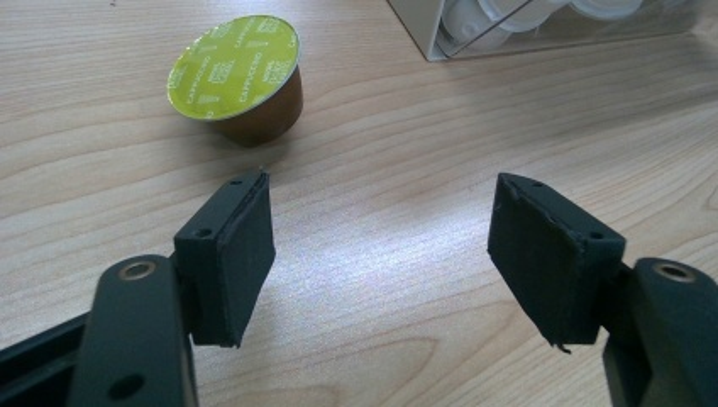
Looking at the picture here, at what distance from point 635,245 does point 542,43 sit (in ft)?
0.456

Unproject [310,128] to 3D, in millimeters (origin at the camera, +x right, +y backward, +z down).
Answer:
(-23, -172, -35)

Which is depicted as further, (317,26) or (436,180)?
(317,26)

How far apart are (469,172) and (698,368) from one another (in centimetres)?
13.5

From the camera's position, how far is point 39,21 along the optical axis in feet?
0.563

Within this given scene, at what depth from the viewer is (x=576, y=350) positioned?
14.3 centimetres

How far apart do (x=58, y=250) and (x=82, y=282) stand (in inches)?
0.60

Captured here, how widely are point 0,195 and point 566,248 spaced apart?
7.05 inches

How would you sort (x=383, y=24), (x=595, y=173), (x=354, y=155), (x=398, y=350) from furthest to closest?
(x=383, y=24)
(x=595, y=173)
(x=354, y=155)
(x=398, y=350)

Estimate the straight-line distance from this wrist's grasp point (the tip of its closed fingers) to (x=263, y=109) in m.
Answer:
0.053

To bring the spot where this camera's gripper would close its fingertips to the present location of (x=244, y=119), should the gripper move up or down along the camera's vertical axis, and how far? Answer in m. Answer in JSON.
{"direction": "up", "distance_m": 0.025}

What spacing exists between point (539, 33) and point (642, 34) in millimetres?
116

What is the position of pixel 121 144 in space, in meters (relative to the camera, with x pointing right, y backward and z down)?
(-0.097, -0.149, -0.024)

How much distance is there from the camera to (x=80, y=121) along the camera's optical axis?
0.493ft

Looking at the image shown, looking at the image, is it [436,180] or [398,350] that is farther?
[436,180]

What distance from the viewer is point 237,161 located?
6.12 inches

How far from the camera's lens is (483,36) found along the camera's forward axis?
0.194m

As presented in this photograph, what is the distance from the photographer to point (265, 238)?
101 mm

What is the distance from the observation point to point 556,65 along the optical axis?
0.782 ft

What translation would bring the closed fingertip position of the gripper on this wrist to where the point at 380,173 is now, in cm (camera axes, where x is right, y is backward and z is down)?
(0.5, -5.9, -0.9)

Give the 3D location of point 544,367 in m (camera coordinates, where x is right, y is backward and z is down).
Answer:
(0.070, -0.137, 0.061)

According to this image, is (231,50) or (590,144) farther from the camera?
(590,144)

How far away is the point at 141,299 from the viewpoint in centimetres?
6.3

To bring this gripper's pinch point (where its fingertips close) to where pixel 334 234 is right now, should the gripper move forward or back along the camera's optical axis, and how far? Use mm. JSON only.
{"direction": "forward", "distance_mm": 40}

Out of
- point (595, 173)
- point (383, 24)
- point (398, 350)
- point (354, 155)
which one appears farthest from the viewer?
point (383, 24)

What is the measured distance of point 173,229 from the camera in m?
0.136

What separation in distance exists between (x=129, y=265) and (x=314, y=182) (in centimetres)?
9.2
